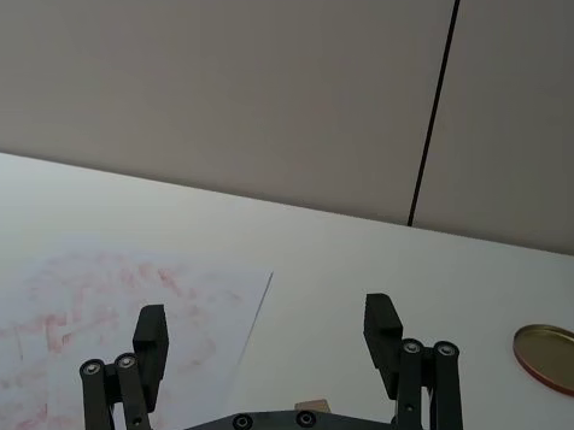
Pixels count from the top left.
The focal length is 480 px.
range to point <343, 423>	11.4 centimeters.
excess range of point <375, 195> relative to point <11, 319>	15.9 centimeters.
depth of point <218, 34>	45.4 centimeters.
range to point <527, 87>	42.1 centimeters.
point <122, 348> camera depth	33.3 centimeters.
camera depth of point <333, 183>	50.7 centimeters.
